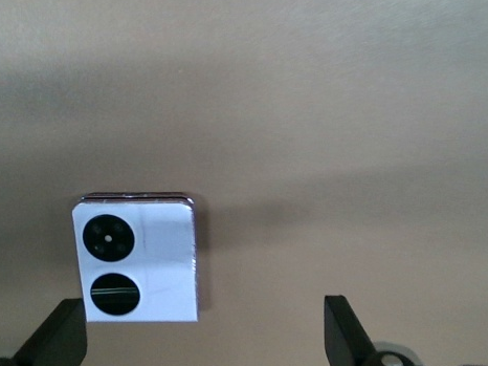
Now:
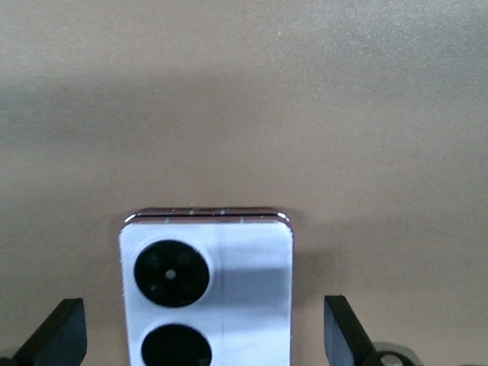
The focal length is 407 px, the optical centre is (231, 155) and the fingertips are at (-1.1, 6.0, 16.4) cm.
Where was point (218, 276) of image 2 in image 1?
[141, 240]
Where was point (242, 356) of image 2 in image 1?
[161, 296]
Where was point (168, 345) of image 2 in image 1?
[109, 288]
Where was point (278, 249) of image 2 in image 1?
[182, 221]
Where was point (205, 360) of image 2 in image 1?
[135, 299]
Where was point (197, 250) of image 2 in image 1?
[125, 221]
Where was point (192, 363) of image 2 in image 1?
[126, 301]
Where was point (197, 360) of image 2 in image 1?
[130, 299]
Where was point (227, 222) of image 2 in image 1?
[146, 203]
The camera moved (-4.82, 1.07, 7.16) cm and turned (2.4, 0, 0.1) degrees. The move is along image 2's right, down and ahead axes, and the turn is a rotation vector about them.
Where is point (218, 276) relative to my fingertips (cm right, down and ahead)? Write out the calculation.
Same point in image 1: (141, 240)
Lens distortion: small
Without the rotation = (141, 240) rotated by (-2.4, 0, -0.1) degrees = (140, 258)
Shift in x = 140 - 218 = -78 px
Pixels from centre = 140 - 231 = -91 px
Depth = (focal length * move right - pixels from centre * move ahead) / shift = (407 * (-4.82) - (-91) * 7.16) / (-78) = (-1961.74 - (-651.56)) / (-78) = -1310.18 / (-78) = 16.8 cm
Right of the camera = (x - centre x) * depth / focal length = (218 - 231) * 16.8 / 407 = -0.5 cm
Down from the camera = (y - centre y) * depth / focal length = (276 - 155) * 16.8 / 407 = 5.0 cm
Offset = (right, down, depth) - fingertips = (-0.5, 5.0, 16.8) - (-1.1, 6.0, 16.4) = (0.6, -1.0, 0.4) cm
Is that point where the fingertips would close? maybe
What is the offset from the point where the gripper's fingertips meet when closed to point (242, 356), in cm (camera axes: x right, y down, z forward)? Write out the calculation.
Same point in image 1: (161, 296)
Lens distortion: small
Without the rotation = (161, 296) rotated by (-2.4, 0, -0.1) degrees = (160, 316)
Shift in x = 160 - 242 = -82 px
Pixels from centre = 160 - 231 = -71 px
Depth = (focal length * move right - pixels from centre * move ahead) / shift = (407 * (-4.82) - (-71) * 7.16) / (-82) = (-1961.74 - (-508.36)) / (-82) = -1453.38 / (-82) = 17.7 cm
Right of the camera = (x - centre x) * depth / focal length = (242 - 231) * 17.7 / 407 = 0.5 cm
Down from the camera = (y - centre y) * depth / focal length = (356 - 155) * 17.7 / 407 = 8.7 cm
Offset = (right, down, depth) - fingertips = (0.5, 8.7, 17.7) - (-1.1, 6.0, 16.4) = (1.6, 2.7, 1.3) cm
Is that point where the fingertips would close? no
